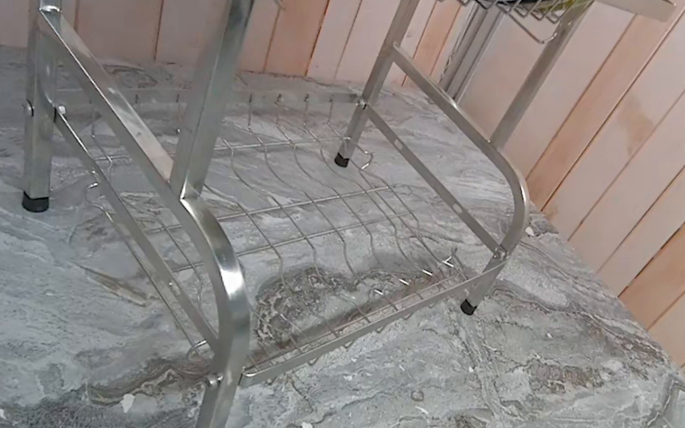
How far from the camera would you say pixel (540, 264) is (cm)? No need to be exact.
around 68 centimetres
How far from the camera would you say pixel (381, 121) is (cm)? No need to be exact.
around 61 centimetres
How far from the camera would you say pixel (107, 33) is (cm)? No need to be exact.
around 67 centimetres
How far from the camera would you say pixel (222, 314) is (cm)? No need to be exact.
around 31 centimetres
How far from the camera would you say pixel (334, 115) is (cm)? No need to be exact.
around 75 centimetres
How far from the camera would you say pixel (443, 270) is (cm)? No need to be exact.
around 60 centimetres
